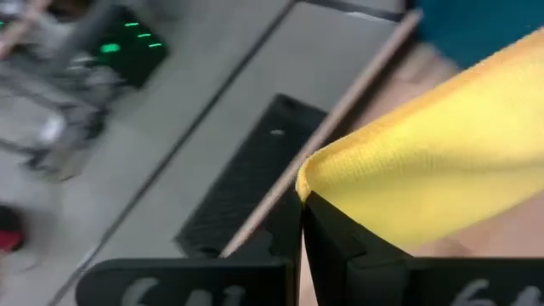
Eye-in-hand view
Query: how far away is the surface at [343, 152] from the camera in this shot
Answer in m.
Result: 0.109
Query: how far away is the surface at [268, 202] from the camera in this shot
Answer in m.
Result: 0.438
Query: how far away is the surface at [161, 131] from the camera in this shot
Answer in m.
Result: 2.044
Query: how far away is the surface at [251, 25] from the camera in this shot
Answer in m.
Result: 2.044
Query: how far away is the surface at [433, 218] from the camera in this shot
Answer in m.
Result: 0.120
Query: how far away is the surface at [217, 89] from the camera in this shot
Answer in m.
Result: 1.946
